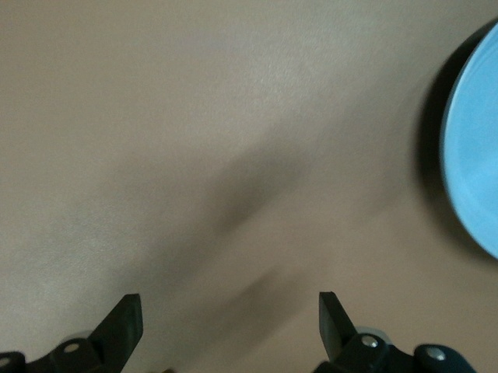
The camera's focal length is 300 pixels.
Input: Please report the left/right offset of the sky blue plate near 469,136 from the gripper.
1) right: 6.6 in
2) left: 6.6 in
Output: 1)
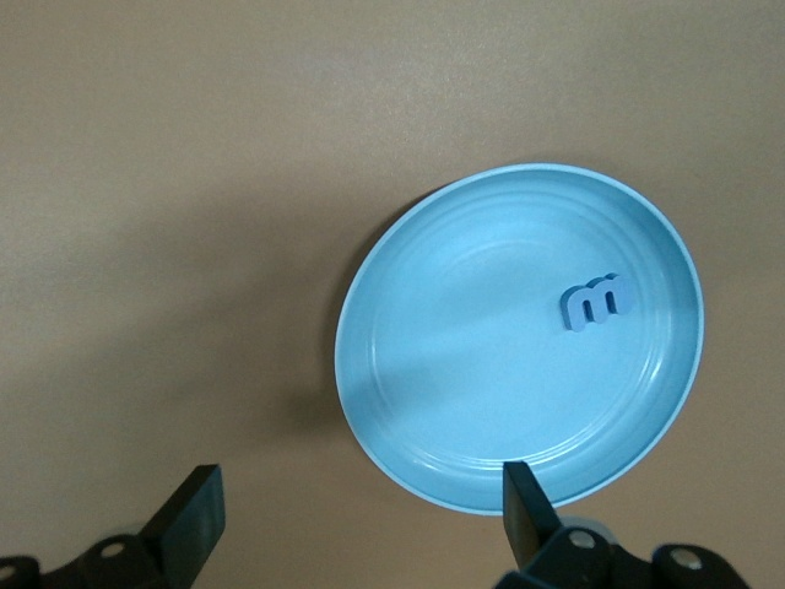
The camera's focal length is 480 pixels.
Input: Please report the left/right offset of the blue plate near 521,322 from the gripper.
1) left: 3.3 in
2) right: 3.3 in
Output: 2)
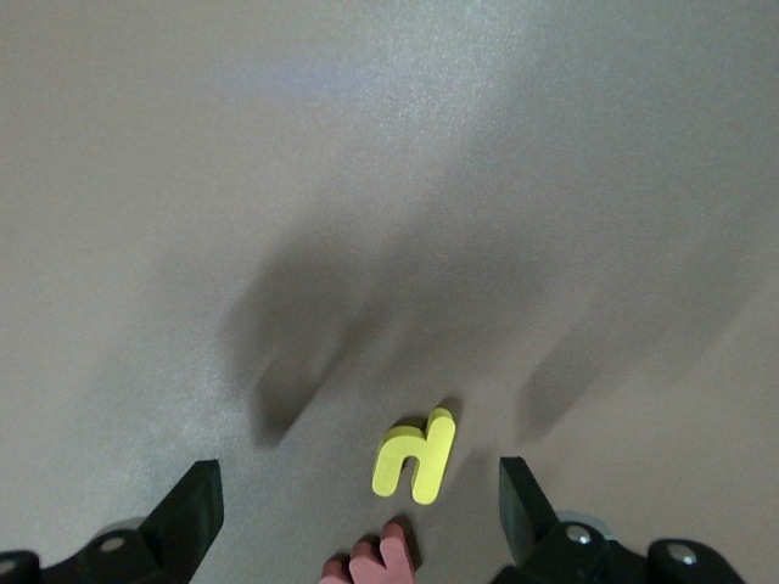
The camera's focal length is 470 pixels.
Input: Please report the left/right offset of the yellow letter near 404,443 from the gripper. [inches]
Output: right: 0.6 in
